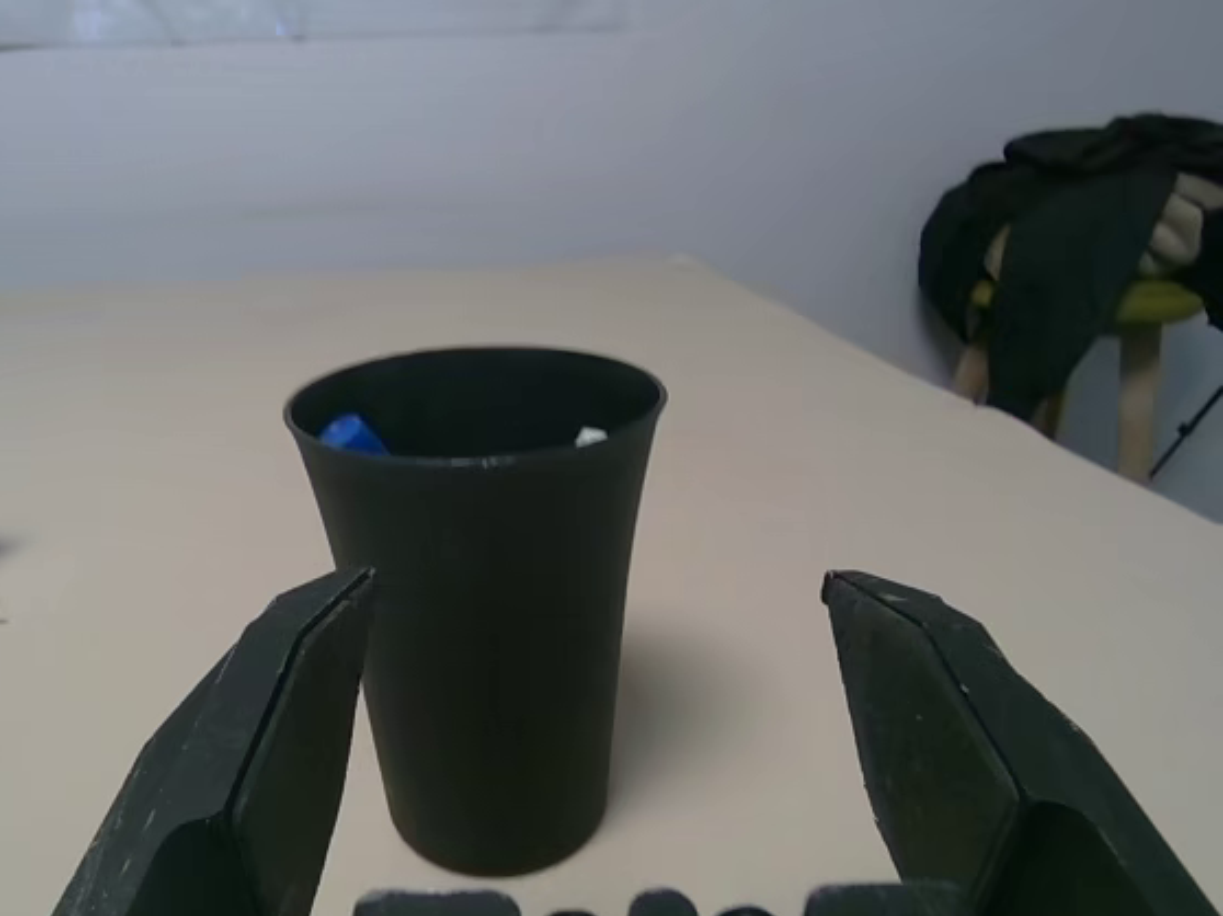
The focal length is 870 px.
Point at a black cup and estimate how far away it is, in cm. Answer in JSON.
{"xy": [494, 527], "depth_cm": 16.5}
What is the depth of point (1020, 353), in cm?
126.5
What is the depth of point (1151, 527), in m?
0.372
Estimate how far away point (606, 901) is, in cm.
20.5
